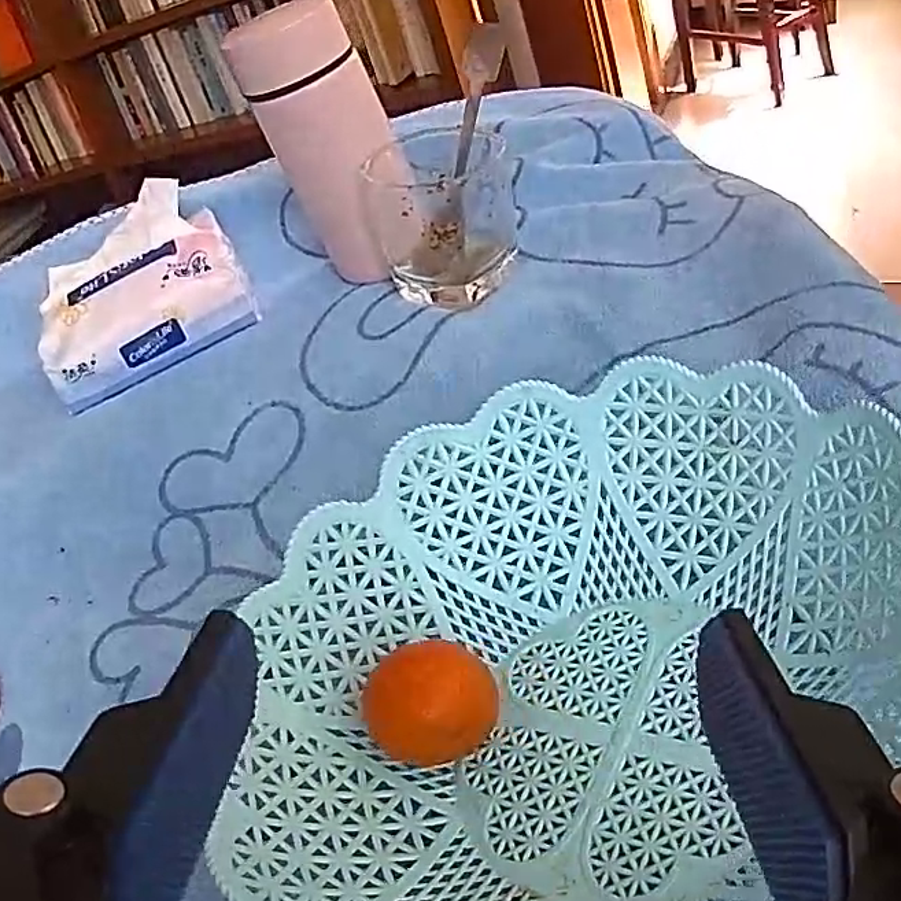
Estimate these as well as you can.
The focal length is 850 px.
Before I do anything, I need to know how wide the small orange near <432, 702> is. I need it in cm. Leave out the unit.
4.0
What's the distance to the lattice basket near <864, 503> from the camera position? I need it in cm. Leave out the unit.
22.2
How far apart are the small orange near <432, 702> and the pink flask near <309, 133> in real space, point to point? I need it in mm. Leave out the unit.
303
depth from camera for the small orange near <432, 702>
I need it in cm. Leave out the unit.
22.6
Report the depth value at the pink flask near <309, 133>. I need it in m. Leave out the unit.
0.415
